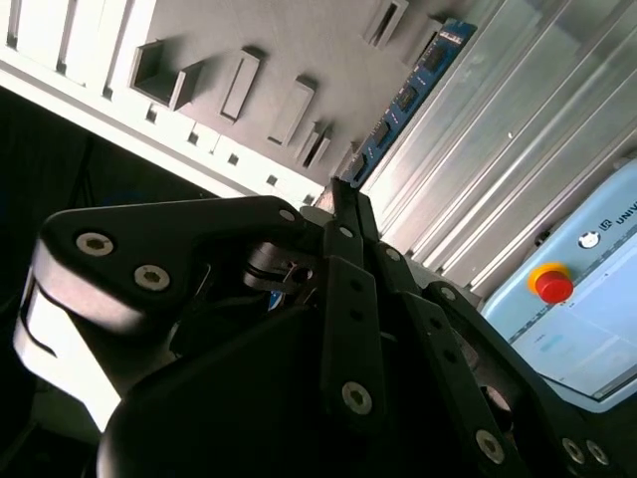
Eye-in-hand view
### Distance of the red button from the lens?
34.6 centimetres

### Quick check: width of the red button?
2.7 centimetres

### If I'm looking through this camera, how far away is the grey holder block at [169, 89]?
31.3 centimetres

